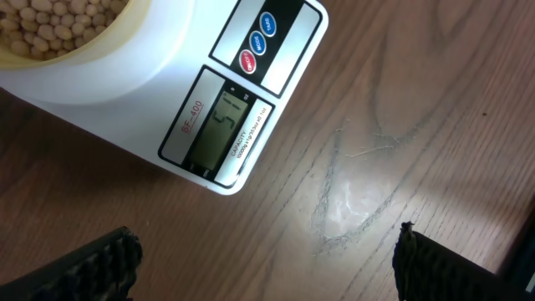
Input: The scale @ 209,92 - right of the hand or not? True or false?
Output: false
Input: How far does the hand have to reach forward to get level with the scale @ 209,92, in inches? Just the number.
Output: 4.3
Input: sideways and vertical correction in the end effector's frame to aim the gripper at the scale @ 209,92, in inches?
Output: 1.6 left, 1.1 up
